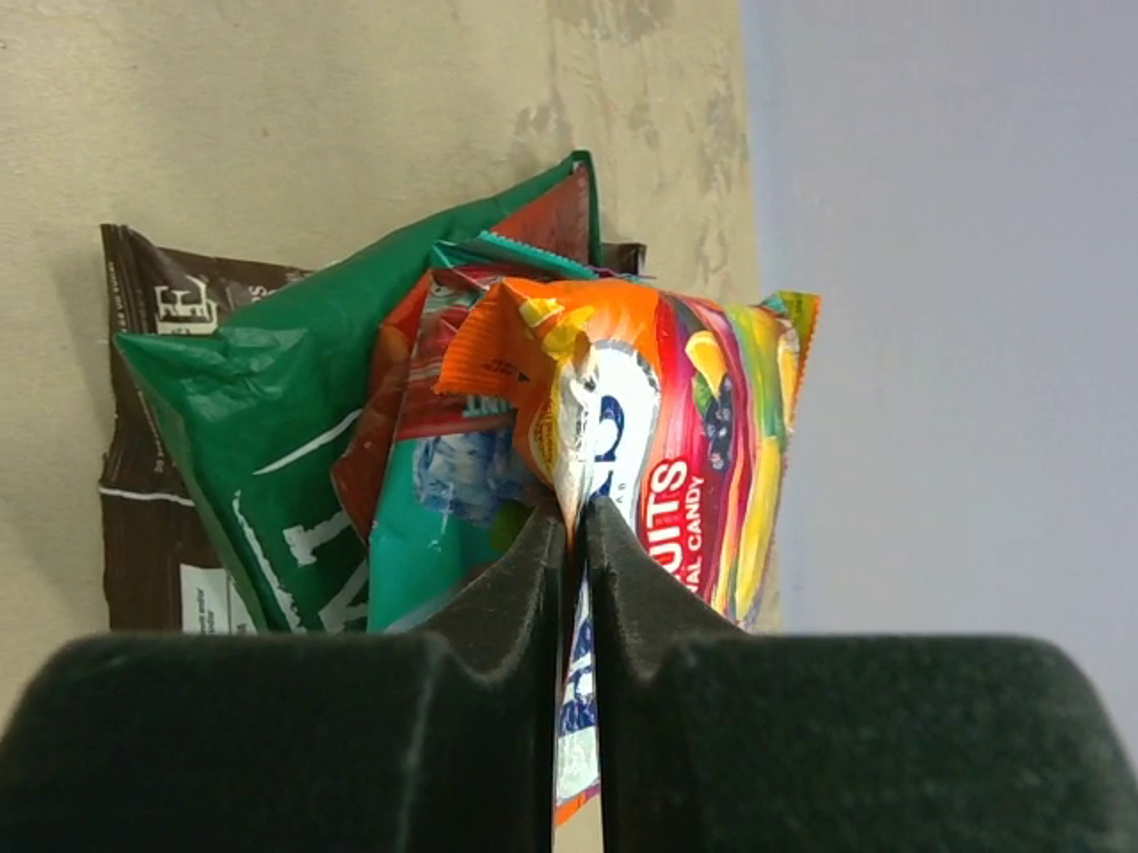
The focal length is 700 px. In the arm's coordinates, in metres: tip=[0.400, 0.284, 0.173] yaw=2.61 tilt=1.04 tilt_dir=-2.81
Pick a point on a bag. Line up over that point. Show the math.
Bag: at (258, 398)
Where the gripper would land: (509, 493)
Gap right in the picture ≈ -0.033 m
Gap up in the picture ≈ 0.021 m
Picture right, in the arm's axes = (cos(yaw), sin(yaw)) = (cos(2.61), sin(2.61)) = (-0.862, 0.507)
Picture up, in the arm's axes = (-sin(yaw), cos(yaw)) = (-0.507, -0.862)
Move = gap right × picture right + gap up × picture up = -0.033 × (-0.862, 0.507) + 0.021 × (-0.507, -0.862) = (0.018, -0.035) m
New position = tip + move = (0.400, 0.284) + (0.018, -0.035) = (0.418, 0.249) m
Length of the move = √(0.018² + (-0.035)²) = 0.039 m
Lined up before moving (within 0.02 m)? 0.039 ≥ 0.02, so no
